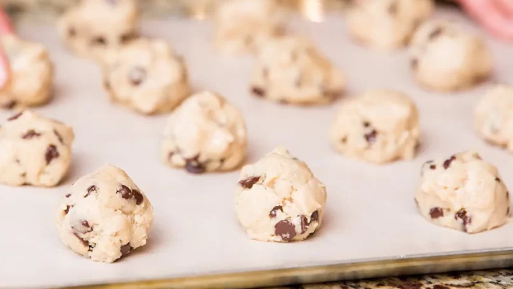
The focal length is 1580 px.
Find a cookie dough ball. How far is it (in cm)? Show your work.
Position in the image: (104, 215)
Opposite edges: (60, 237), (144, 196)
Span in pixels = √((144 - 60)² + (237 - 196)²) = 93 px
Physical span ≈ 4.2 cm
Distance from the camera = focal length × physical span / span in pixels = 1580 × 4.2 / 93 = 71.4 cm
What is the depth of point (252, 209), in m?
0.714
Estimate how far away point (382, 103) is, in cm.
79.6
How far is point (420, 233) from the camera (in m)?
0.728
